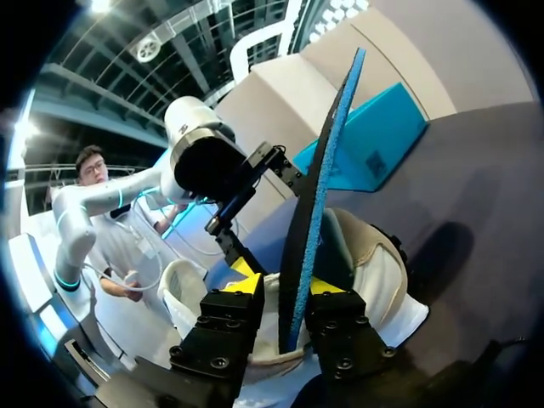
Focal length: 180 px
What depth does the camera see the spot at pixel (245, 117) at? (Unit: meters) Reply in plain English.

Estimated at 1.642 meters.

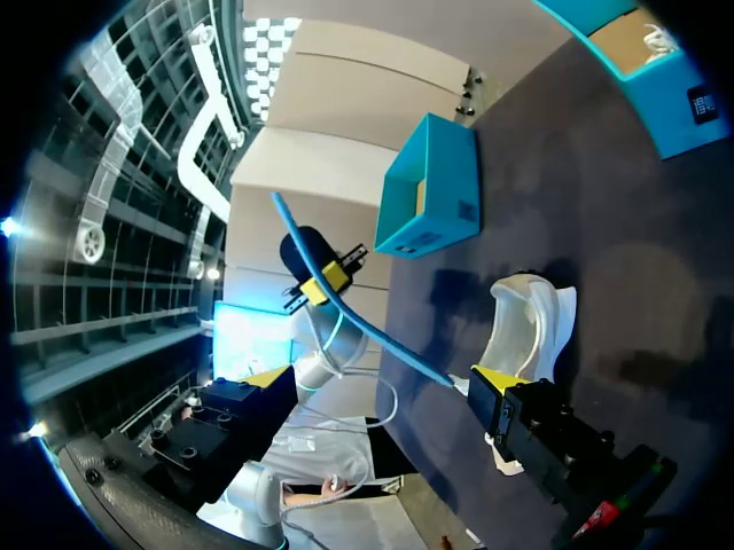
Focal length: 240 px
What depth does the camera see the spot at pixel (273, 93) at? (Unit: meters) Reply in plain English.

Estimated at 1.516 meters.

